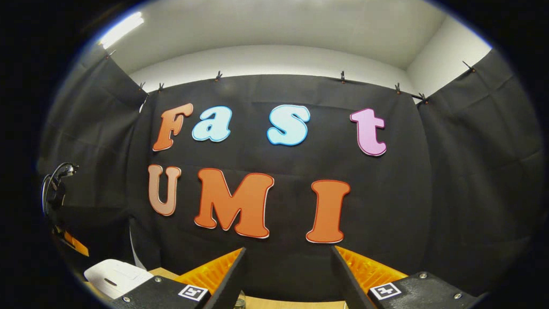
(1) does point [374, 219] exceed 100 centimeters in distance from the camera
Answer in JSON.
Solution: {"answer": false}
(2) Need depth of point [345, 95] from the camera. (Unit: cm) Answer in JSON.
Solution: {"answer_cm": 82.8}
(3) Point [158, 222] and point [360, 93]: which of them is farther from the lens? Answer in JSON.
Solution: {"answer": "point [360, 93]"}
